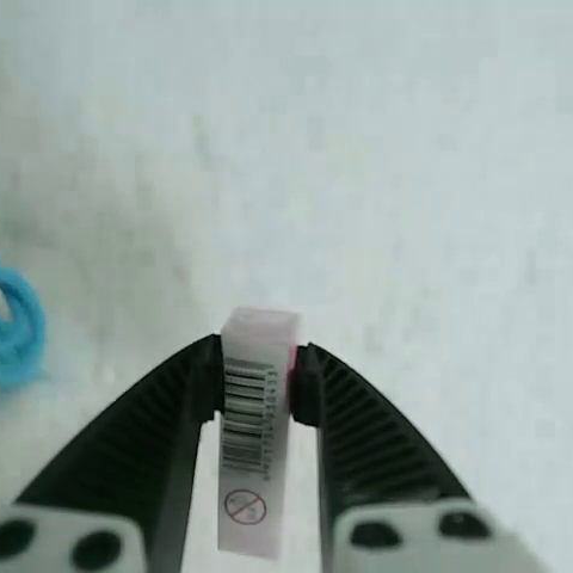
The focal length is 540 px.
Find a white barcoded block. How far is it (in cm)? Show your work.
Position in the image: (251, 458)
Edges: (220, 430), (288, 436)
Span in pixels = √((288 − 220)² + (436 − 430)²) = 68 px
Physical span ≈ 1.7 cm
Distance from the camera = focal length × physical span / span in pixels = 540 × 1.7 / 68 = 13.5 cm
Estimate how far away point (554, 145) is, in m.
0.23
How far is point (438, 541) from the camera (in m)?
0.08
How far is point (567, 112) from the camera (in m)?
0.23
